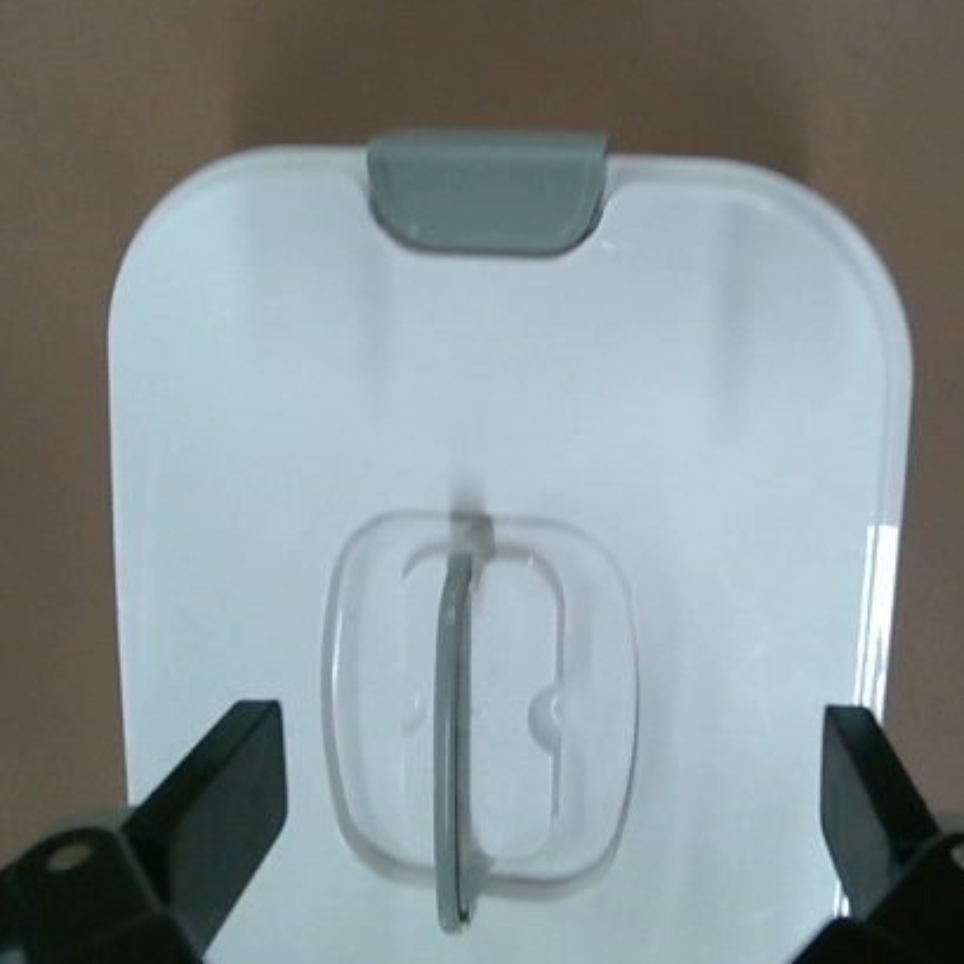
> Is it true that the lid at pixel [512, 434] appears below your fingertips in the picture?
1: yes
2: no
2
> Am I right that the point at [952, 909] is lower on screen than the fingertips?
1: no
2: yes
2
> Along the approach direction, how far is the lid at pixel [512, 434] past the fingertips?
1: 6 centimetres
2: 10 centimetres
2
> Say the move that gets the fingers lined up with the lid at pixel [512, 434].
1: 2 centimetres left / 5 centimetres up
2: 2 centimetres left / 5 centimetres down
1
